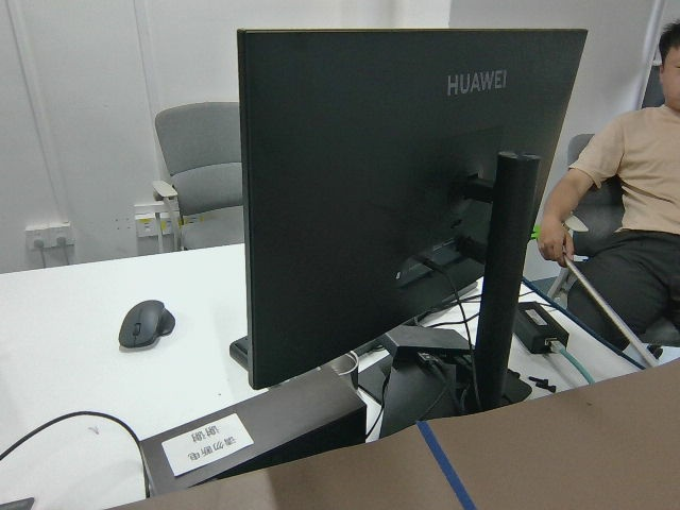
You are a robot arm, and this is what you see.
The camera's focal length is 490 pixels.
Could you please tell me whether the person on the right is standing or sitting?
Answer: Sitting
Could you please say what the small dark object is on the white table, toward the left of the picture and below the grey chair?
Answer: A computer mouse
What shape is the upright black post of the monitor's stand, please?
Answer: Cylindrical
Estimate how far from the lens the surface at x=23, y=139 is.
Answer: Its depth is about 1925 millimeters.
